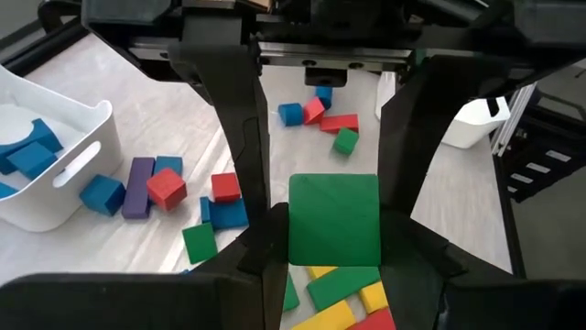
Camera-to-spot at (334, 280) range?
32.1 centimetres
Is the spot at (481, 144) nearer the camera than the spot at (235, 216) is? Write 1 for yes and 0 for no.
0
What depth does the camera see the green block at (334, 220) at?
9.6 centimetres
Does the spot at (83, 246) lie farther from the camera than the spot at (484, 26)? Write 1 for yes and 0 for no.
1
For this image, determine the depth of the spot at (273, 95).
49.8 centimetres
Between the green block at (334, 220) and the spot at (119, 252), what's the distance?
30.1 centimetres
